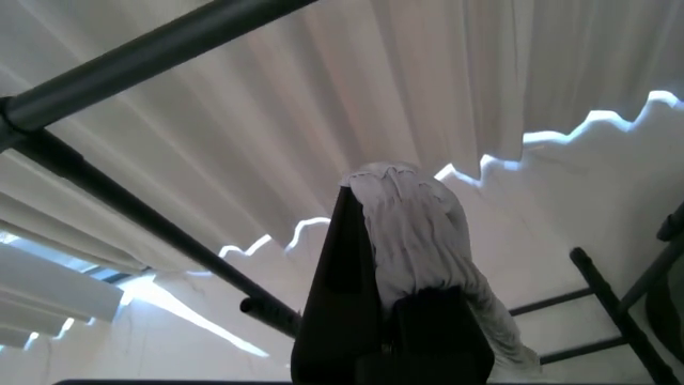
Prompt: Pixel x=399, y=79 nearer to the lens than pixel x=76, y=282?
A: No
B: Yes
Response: B

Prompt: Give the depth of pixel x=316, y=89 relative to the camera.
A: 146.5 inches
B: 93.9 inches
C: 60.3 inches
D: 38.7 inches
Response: D

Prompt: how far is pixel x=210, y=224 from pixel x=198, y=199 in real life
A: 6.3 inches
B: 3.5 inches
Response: A

